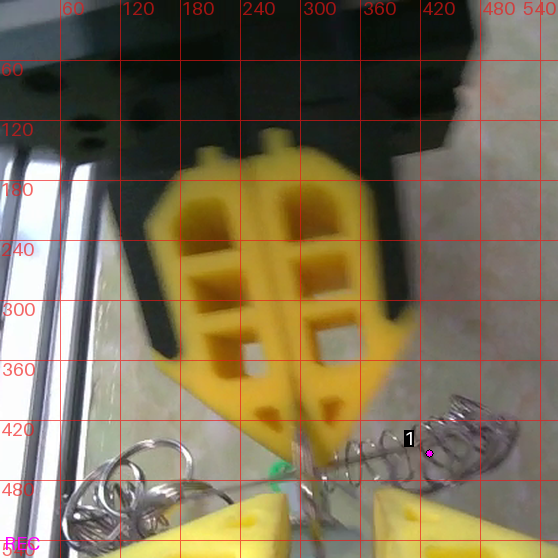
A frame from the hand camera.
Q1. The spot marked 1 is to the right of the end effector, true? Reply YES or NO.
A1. YES

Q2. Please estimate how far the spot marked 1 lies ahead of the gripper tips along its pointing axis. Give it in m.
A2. 0.177 meters forward.

